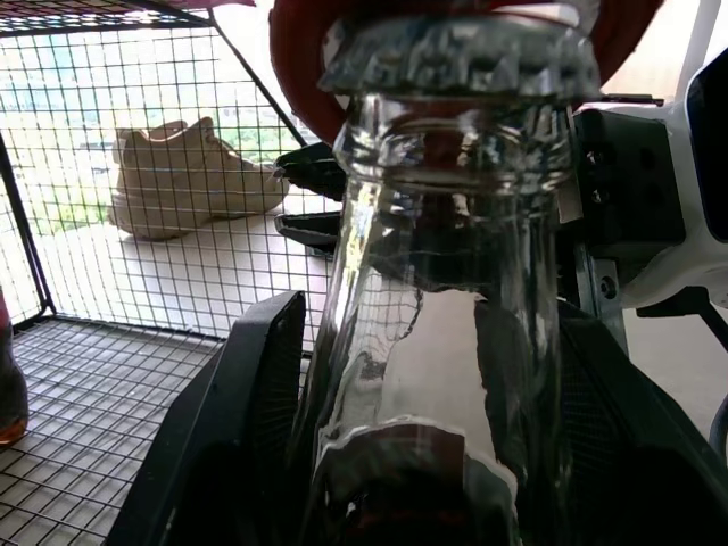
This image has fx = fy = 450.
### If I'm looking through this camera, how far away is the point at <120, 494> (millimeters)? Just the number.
199

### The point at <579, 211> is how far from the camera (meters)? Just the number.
0.127

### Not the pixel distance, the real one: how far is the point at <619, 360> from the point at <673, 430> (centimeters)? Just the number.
1.3

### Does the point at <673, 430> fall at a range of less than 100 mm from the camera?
Yes

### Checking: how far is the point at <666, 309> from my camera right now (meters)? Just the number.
0.151

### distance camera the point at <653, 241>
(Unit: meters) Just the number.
0.127

